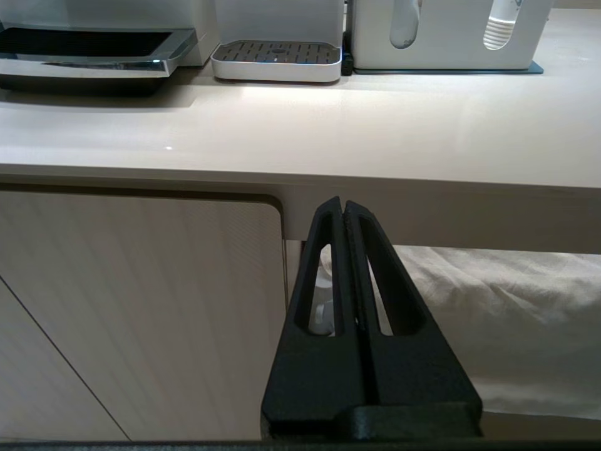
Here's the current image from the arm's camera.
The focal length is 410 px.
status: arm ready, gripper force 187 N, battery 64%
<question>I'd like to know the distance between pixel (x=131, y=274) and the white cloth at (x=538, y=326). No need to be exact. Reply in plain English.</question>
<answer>That's roughly 69 centimeters.</answer>
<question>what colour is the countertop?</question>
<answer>white</answer>
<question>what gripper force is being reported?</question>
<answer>The reported gripper force is 187 N.</answer>
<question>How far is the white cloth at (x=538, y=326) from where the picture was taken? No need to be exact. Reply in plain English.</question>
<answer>Depth: 72 centimeters.</answer>
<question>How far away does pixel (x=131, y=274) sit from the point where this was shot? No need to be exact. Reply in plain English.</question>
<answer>55 centimeters from the camera.</answer>
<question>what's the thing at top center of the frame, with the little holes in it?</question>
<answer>a drip tray</answer>
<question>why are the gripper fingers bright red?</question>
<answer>They aren't red, the gripper fingers are black.</answer>
